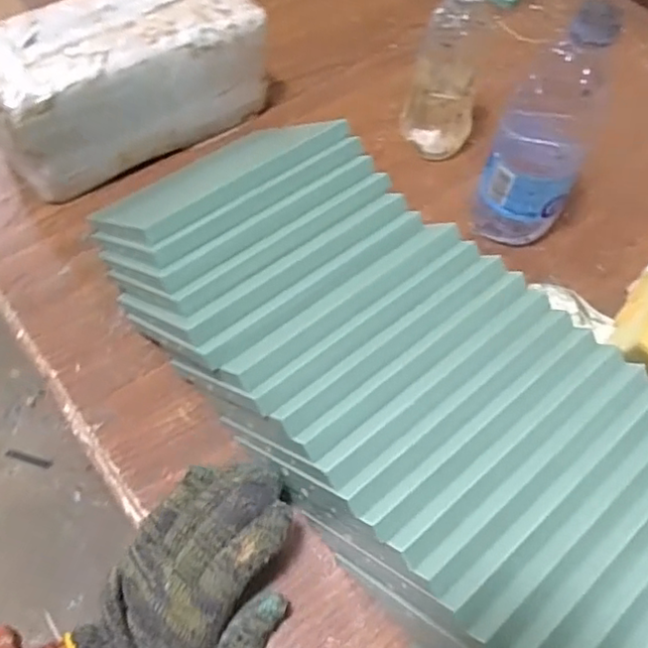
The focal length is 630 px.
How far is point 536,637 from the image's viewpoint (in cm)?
27.4

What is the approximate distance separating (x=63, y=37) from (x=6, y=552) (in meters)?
1.00

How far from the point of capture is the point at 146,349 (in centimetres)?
45.5

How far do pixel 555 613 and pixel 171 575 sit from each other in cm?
19.7

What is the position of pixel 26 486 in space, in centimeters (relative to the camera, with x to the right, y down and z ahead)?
(-56.1, 30.7, 118.1)

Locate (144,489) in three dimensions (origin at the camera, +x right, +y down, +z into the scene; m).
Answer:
(-0.115, 0.106, 0.402)

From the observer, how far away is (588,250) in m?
0.54

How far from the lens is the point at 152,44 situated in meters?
0.47

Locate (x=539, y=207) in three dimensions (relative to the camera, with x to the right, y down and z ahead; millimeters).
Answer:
(165, -89, 485)

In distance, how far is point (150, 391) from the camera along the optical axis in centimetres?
43.5

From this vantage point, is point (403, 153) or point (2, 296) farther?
point (403, 153)

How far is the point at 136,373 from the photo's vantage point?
44.5 cm

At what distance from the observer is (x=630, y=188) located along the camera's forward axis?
0.57 m

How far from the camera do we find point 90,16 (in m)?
0.47

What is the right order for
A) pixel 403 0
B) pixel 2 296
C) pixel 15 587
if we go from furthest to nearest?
pixel 15 587 > pixel 403 0 > pixel 2 296

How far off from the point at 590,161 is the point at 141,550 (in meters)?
0.50

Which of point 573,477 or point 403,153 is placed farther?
point 403,153

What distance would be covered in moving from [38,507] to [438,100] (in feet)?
3.43

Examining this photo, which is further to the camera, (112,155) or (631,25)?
(631,25)

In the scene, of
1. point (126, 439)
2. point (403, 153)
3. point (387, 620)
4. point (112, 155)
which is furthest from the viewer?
point (403, 153)

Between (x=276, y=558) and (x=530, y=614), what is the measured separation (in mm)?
160

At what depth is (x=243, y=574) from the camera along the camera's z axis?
33.2cm

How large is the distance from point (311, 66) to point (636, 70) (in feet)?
1.13
